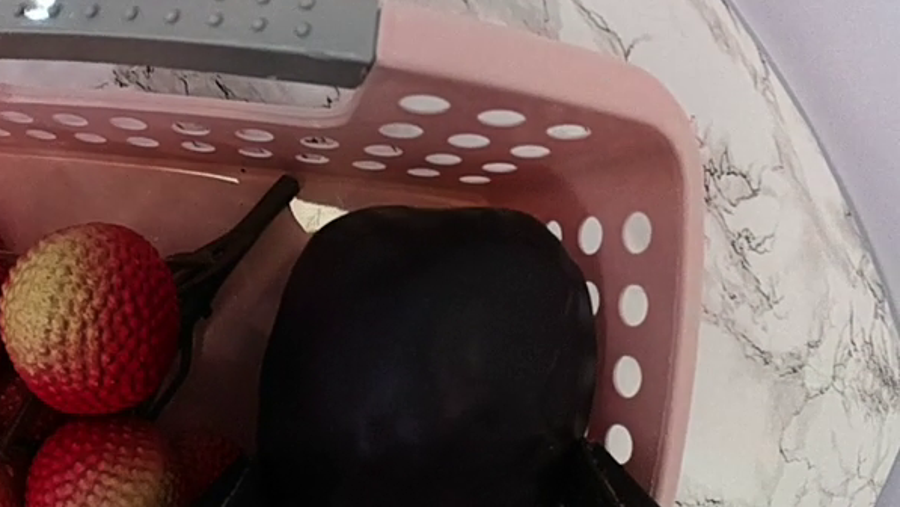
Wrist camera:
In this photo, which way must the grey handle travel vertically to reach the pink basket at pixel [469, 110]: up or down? down
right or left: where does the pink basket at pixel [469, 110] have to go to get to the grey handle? left
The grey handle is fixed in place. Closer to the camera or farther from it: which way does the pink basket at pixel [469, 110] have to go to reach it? closer
